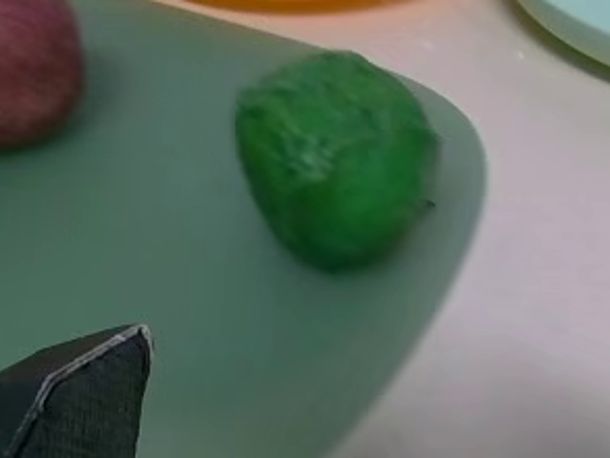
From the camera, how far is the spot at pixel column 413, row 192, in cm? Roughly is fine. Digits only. 22
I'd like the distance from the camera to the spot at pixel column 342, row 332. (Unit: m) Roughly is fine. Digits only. 0.22
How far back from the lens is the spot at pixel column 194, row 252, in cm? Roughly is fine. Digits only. 25
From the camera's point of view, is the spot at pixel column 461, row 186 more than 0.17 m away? Yes
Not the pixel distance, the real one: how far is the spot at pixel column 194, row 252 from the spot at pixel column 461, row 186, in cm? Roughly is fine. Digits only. 9
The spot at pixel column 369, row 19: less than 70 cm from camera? Yes
